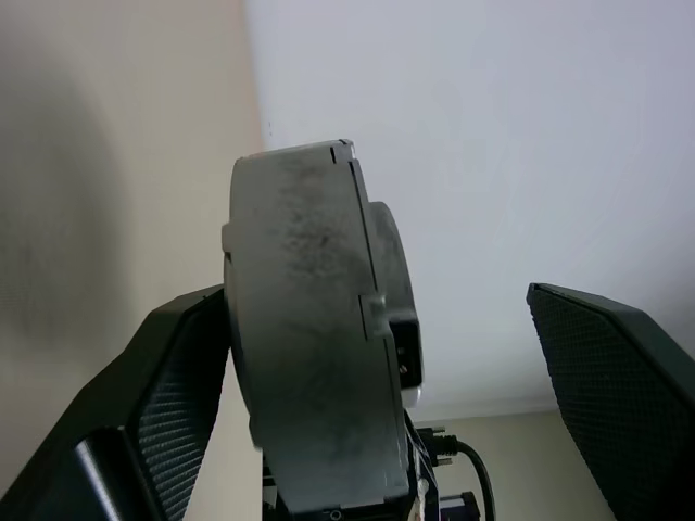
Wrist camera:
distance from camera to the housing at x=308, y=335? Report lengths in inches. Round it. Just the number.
3

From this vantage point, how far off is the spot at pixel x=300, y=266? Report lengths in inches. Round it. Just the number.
3

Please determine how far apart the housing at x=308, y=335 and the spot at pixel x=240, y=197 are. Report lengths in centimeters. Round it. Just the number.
4

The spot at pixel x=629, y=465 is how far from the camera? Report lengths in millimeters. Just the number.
67

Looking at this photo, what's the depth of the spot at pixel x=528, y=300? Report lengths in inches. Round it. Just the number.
4

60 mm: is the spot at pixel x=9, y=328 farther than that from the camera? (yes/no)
yes

